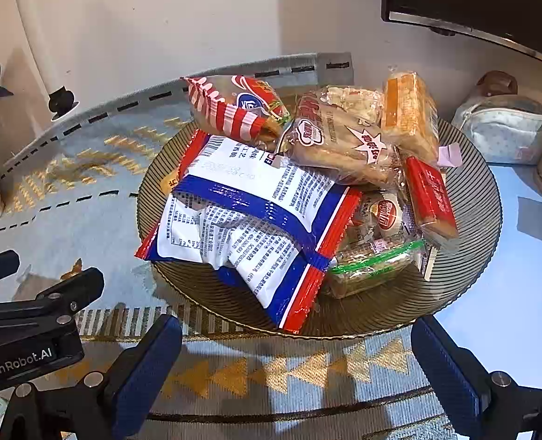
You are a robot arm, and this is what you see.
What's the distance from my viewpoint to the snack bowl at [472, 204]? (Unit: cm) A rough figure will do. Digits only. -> 17
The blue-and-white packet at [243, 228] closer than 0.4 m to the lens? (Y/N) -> Y
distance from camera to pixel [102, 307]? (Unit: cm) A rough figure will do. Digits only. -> 22
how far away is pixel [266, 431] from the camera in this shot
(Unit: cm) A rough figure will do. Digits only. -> 14
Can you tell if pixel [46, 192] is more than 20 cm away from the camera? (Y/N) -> Y
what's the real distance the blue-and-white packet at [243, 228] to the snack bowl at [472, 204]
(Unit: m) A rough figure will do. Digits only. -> 0.16
